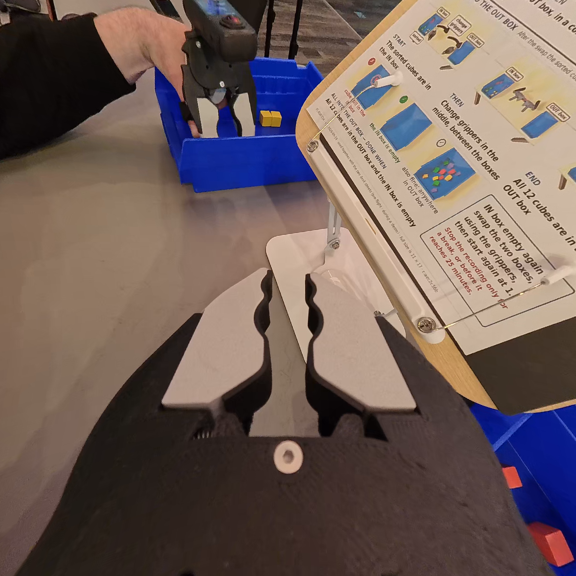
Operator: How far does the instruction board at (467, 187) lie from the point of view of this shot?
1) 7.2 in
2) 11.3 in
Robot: 1) 7.2 in
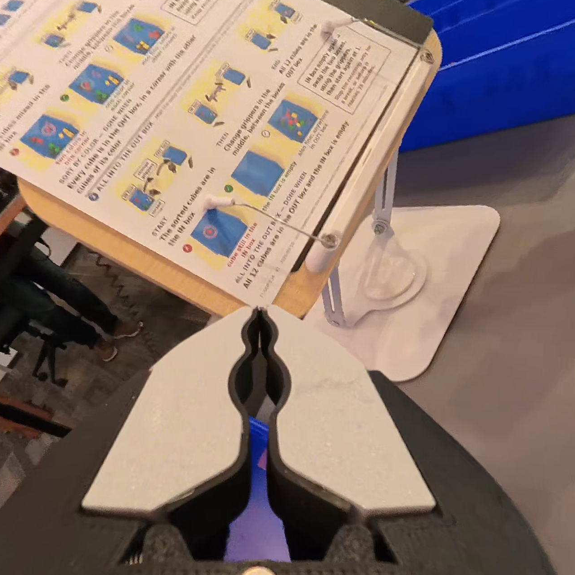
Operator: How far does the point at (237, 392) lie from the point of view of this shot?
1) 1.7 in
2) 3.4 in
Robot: 2) 3.4 in
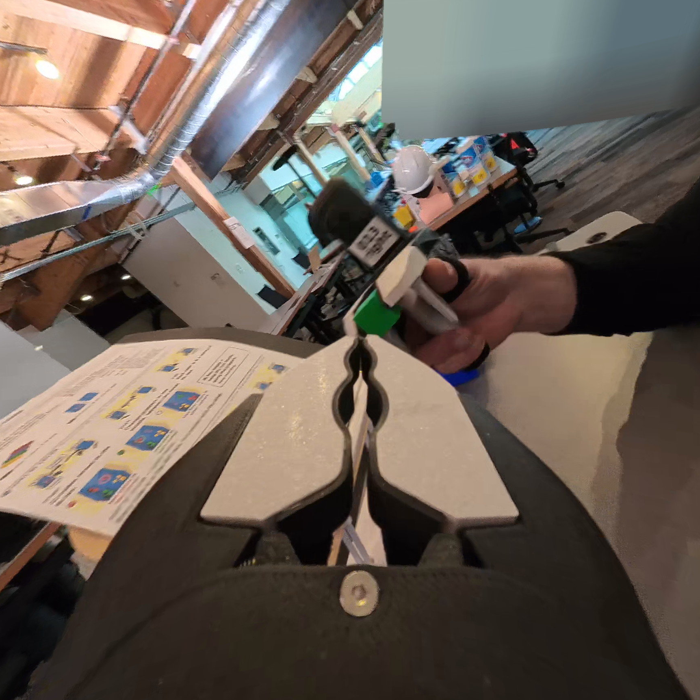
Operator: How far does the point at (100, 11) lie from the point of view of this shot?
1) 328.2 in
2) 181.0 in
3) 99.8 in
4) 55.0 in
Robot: 3) 99.8 in
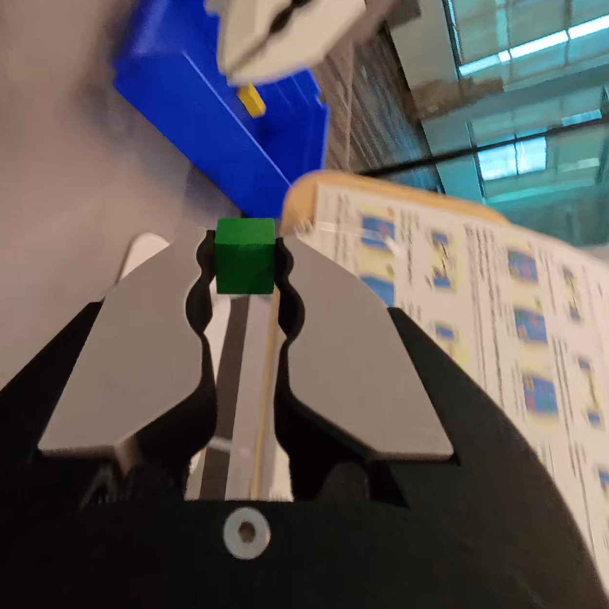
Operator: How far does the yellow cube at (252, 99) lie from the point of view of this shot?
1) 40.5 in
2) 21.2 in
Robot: 2) 21.2 in
